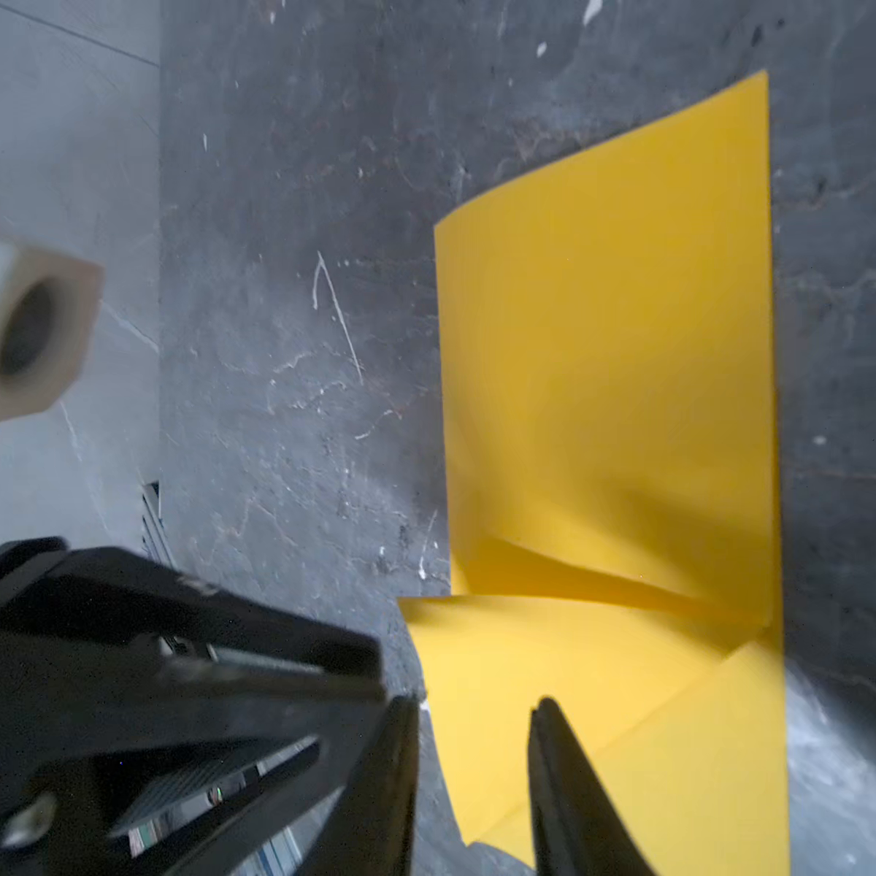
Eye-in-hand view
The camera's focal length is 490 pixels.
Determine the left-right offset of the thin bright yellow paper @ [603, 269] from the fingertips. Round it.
right 0.03 m
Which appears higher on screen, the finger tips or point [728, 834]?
the finger tips
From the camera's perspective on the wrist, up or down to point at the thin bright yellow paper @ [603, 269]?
up
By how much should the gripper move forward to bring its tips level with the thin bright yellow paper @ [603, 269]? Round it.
0.07 m
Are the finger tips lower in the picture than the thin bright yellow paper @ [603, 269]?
yes
